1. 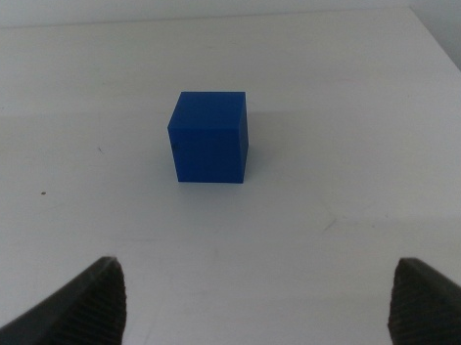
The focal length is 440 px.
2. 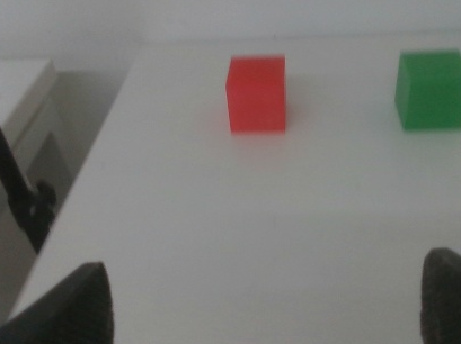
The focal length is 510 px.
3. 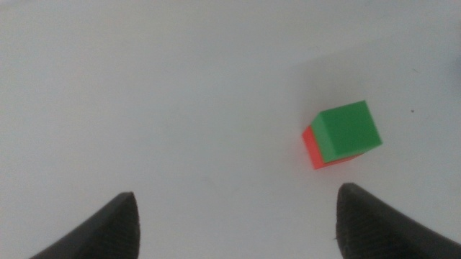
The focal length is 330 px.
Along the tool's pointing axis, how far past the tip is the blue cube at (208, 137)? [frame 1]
200 millimetres.

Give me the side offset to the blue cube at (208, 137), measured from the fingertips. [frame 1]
26 millimetres left.

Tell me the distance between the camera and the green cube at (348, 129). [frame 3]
313 millimetres.

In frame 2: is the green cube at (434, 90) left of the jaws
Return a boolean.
False

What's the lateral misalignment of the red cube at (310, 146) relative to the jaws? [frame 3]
94 millimetres right.

